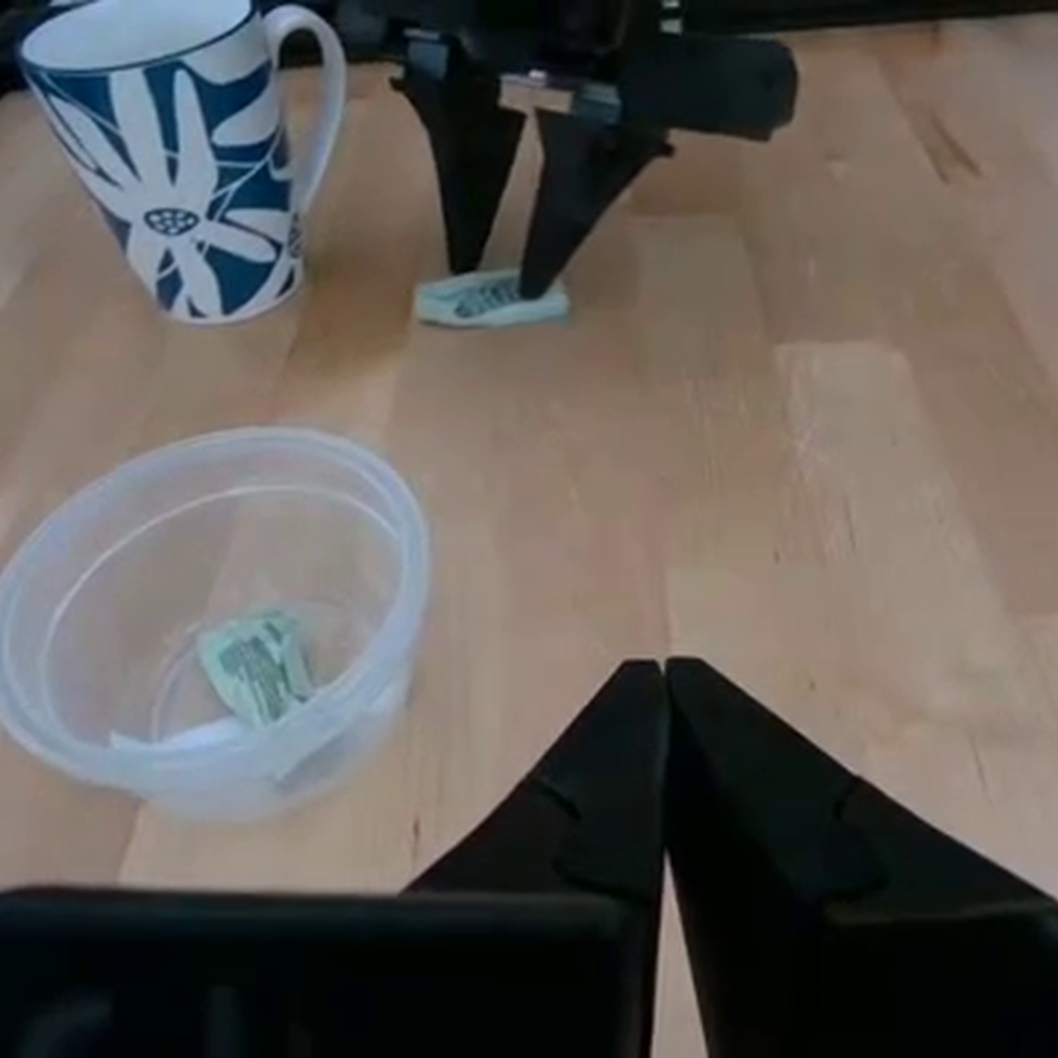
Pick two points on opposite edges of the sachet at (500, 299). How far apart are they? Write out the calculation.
Actual size ≈ 6.4 cm
Endpoints: (415, 299), (568, 299)
Size in the image = 568 − 415 = 153 px
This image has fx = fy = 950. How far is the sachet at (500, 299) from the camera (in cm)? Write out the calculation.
Distance = focal length × actual size / size in the image = 950 × 6.4 / 153 = 39.7 cm
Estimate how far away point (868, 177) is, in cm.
43.7
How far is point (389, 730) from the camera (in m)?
0.250
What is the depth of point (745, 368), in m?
0.344
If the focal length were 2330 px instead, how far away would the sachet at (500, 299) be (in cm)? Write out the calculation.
Distance = focal length × actual size / size in the image = 2330 × 6.4 / 153 = 97.5 cm
